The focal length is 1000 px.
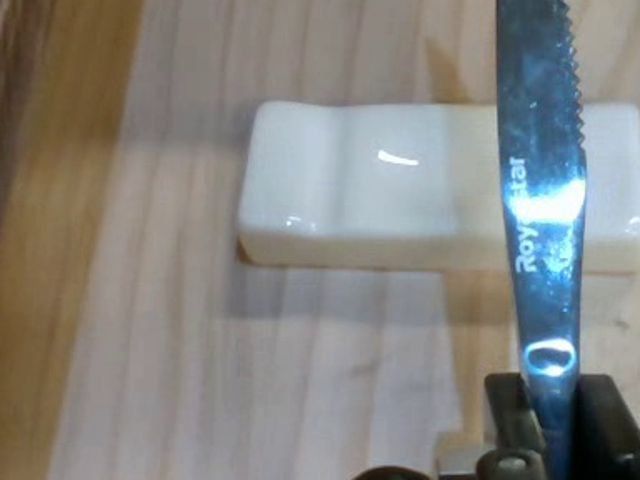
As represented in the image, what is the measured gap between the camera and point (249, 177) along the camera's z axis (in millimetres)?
269

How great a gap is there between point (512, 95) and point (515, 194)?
0.017m

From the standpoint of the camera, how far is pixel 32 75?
0.634 feet

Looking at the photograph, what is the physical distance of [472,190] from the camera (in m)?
0.257

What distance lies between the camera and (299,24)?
0.307 m

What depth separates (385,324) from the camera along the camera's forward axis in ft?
0.882

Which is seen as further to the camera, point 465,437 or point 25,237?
point 25,237

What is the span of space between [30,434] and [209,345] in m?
0.052

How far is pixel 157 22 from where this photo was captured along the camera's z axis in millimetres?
314

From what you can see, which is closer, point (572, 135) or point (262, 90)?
point (572, 135)

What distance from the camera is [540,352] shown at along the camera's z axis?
0.173 m

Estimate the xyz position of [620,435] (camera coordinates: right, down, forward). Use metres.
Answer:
(0.045, 0.030, 0.150)

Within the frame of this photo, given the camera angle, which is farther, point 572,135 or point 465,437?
point 465,437

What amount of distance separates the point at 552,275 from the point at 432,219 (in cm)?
8.5

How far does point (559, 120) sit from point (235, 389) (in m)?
0.131

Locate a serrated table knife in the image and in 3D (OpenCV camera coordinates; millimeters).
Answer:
(537,177), at (38, -11, 172)

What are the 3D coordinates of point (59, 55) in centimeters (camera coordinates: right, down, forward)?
(-7.9, -5.6, 31.4)

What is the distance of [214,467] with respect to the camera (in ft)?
0.861
